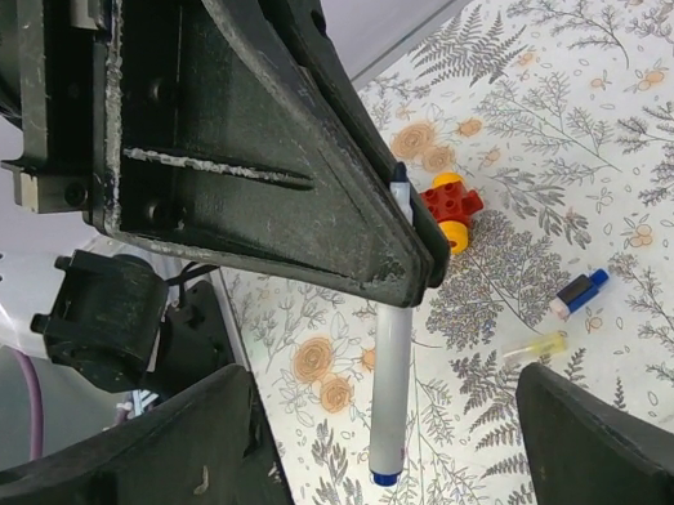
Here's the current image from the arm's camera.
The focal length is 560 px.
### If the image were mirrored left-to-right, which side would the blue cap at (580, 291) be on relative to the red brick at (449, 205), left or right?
left

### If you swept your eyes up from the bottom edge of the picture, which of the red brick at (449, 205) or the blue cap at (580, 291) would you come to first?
the blue cap

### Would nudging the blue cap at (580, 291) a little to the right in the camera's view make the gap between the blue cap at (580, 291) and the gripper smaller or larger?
larger

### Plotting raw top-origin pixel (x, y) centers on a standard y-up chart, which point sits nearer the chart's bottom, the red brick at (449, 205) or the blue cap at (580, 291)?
the red brick

